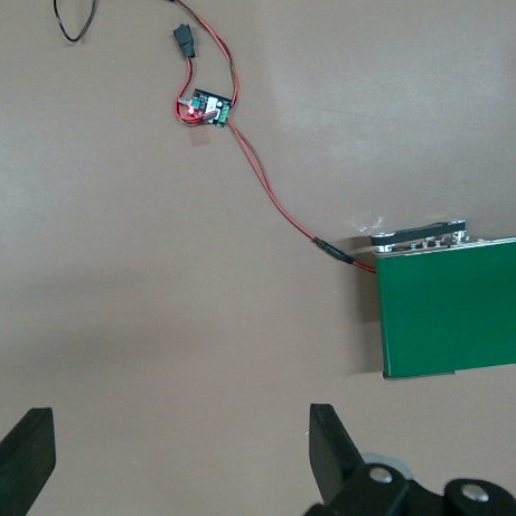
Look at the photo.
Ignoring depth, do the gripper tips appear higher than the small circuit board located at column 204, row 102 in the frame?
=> no
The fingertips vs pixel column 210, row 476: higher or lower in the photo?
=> higher
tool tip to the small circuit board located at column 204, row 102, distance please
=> roughly 449 mm
